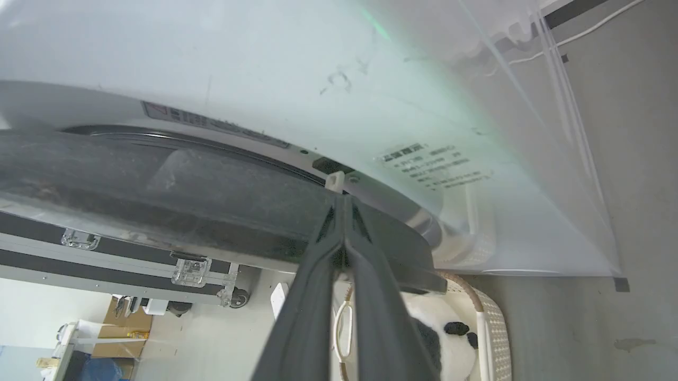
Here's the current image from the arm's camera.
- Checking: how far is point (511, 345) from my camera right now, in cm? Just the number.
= 44.1
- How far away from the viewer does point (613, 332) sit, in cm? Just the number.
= 35.3
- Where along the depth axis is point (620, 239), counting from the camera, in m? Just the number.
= 0.378
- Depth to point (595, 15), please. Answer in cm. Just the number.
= 50.8
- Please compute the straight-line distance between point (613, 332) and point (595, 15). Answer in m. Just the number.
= 0.609
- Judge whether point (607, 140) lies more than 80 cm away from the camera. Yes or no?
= no
